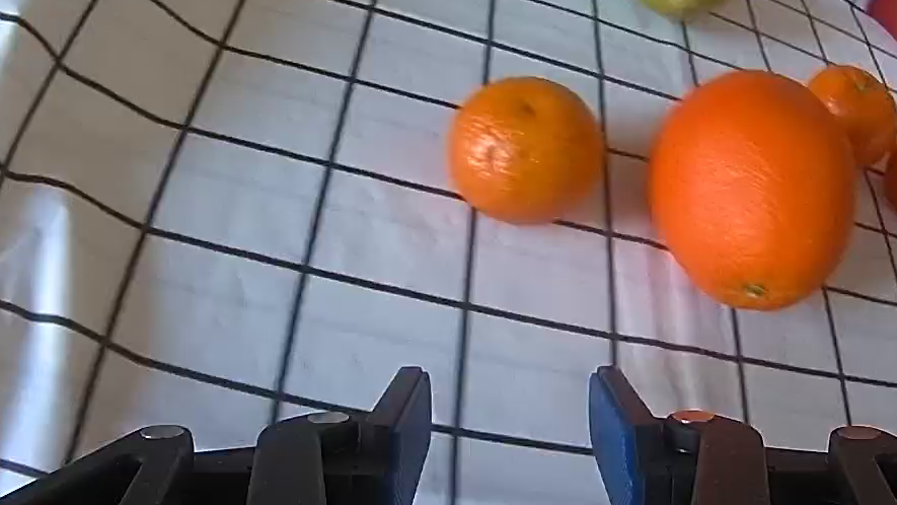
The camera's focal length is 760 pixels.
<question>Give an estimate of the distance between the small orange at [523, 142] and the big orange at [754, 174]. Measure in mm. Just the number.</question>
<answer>68</answer>
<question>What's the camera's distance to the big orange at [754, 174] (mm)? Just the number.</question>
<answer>212</answer>
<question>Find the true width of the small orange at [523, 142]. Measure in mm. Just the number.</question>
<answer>47</answer>
